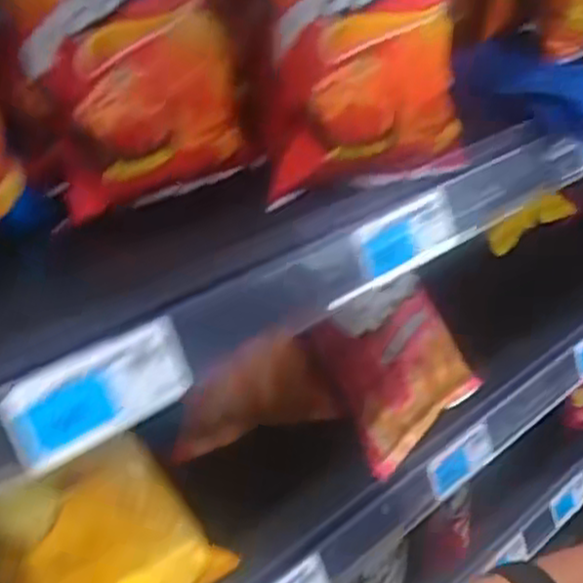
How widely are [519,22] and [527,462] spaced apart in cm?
55.7

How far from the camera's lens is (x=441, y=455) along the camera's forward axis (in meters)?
0.663

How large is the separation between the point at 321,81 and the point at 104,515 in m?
0.312

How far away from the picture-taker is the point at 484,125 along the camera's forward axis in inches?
23.18

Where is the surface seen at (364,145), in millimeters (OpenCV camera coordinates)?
(44, -87, 451)

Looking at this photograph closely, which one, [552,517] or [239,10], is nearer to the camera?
[239,10]

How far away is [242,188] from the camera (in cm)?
48.3

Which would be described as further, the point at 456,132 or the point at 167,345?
the point at 456,132

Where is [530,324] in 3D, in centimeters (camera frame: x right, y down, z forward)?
(28.8, 4.0, 88.7)

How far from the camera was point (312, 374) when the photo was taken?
0.695m

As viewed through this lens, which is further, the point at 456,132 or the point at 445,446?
the point at 445,446

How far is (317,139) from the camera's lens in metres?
0.446

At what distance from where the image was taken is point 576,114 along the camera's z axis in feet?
1.734

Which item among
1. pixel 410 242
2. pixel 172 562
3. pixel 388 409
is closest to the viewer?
pixel 410 242

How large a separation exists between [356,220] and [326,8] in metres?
0.118

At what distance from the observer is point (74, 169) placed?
17.60 inches

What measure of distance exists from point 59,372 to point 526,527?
0.734 meters

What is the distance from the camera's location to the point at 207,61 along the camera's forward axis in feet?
1.514

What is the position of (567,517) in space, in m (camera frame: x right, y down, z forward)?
(0.362, 0.296, 0.959)

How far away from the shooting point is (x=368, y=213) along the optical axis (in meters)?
0.449

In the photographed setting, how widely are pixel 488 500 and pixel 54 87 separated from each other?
30.58 inches

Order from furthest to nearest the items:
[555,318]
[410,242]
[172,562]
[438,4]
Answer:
[555,318] → [172,562] → [410,242] → [438,4]

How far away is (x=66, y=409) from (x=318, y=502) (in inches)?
13.35
